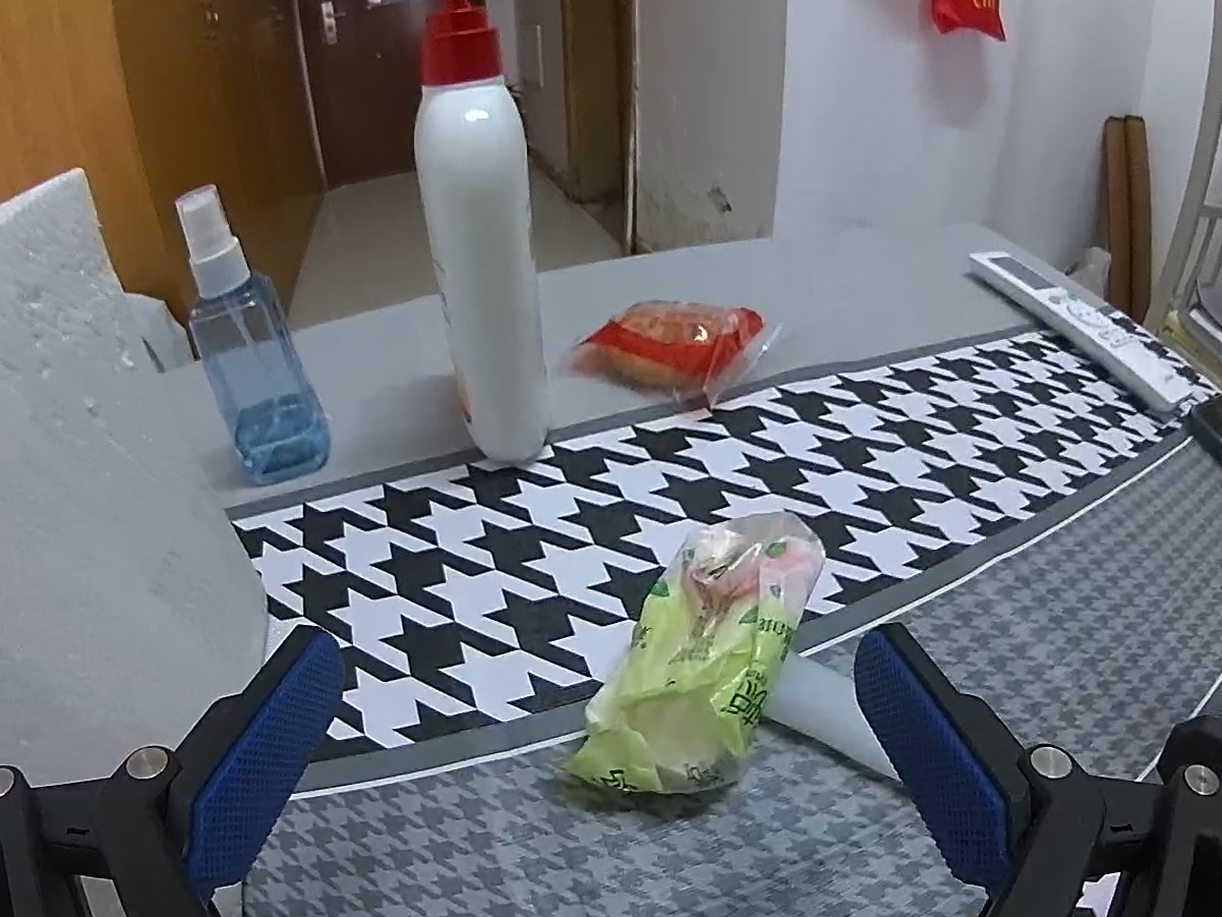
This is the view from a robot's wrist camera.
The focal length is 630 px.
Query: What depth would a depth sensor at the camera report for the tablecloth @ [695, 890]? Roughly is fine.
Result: The camera is 13 centimetres from the tablecloth.
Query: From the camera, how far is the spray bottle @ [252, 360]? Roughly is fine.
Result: Around 22 centimetres.
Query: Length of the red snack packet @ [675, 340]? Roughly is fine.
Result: About 9 centimetres, I think.
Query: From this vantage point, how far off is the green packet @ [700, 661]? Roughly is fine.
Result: About 14 centimetres.
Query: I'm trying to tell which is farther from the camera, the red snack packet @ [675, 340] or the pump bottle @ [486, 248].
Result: It's the red snack packet.
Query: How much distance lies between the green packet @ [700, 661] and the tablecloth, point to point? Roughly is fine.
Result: That's roughly 6 centimetres.
